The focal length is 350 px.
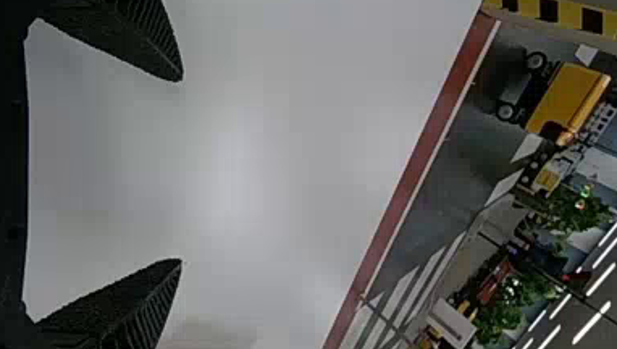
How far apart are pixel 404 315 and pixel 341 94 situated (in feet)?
18.902

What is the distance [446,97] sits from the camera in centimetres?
257.6

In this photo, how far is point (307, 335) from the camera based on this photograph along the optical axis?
62.7 centimetres

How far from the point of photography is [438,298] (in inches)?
259.85

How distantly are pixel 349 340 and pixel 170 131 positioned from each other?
167.53 inches

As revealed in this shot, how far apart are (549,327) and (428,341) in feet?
9.048

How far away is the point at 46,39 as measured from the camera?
16.2cm

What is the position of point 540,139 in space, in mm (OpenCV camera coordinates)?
(4171, -626, 6089)

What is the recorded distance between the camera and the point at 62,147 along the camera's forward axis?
191 mm

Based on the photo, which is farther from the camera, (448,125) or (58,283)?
(448,125)

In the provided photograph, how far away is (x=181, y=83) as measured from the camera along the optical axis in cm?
21.7

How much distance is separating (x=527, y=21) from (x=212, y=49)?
7.754 feet

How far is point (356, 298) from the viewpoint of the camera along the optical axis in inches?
135.64

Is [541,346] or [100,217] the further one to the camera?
[541,346]

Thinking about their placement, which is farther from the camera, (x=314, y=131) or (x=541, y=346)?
(x=541, y=346)

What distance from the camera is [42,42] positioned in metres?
0.162

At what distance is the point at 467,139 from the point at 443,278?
3492 mm

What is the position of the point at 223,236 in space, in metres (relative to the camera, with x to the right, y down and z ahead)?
(-0.077, 0.057, 0.322)

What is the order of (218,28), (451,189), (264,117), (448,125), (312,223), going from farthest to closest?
1. (451,189)
2. (448,125)
3. (312,223)
4. (264,117)
5. (218,28)

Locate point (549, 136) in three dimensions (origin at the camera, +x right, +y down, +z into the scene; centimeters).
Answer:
(233.4, -36.7, 326.4)

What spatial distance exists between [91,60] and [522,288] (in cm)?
981.2

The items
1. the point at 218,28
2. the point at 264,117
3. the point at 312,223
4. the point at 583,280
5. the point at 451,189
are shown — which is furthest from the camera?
the point at 583,280

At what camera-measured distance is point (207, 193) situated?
0.280 meters
